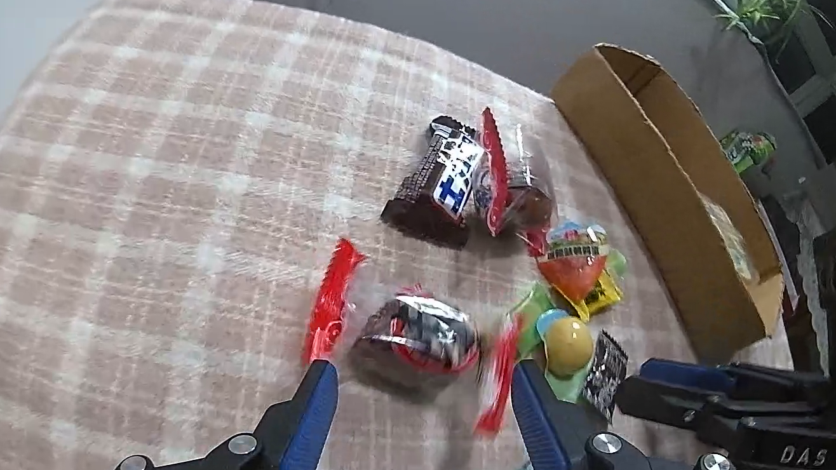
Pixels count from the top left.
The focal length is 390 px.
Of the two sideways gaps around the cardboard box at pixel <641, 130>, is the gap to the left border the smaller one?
no

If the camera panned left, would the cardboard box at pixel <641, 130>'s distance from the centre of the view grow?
yes

